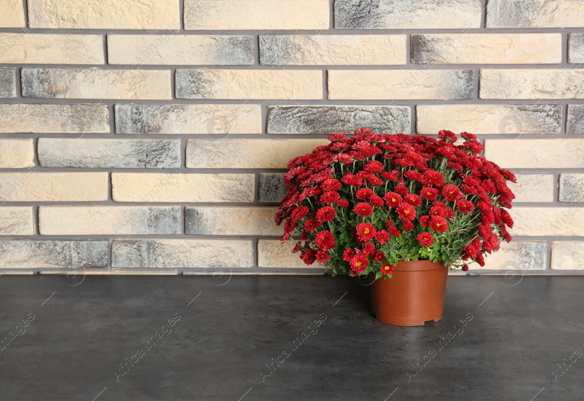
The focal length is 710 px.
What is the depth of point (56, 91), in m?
1.130
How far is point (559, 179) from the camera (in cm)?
112.7
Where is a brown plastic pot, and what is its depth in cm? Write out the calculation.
Location: (410, 293)
Opposite edges: (373, 313), (447, 274)
Apparent size = √((447 - 373)² + (313 - 274)²) = 84 px
True size ≈ 11.2 cm
Depth = focal length · true size / apparent size = 710 · 11.2 / 84 = 94.7 cm
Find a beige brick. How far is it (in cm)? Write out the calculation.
Location: (486, 48)
Opposite edges: (411, 48), (561, 48)
Apparent size = 561 - 411 = 150 px
True size ≈ 23.2 cm
Depth = focal length · true size / apparent size = 710 · 23.2 / 150 = 109.8 cm
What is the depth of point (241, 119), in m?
1.131
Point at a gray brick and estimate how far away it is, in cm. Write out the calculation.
Location: (188, 118)
Opposite edges: (115, 118), (260, 118)
Apparent size = 260 - 115 = 145 px
True size ≈ 23.1 cm
Depth = focal length · true size / apparent size = 710 · 23.1 / 145 = 113.1 cm
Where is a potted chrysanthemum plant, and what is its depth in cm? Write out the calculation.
Location: (396, 214)
Opposite edges: (281, 205), (512, 221)
Apparent size = √((512 - 281)² + (221 - 205)²) = 232 px
True size ≈ 30.4 cm
Depth = focal length · true size / apparent size = 710 · 30.4 / 232 = 93.0 cm
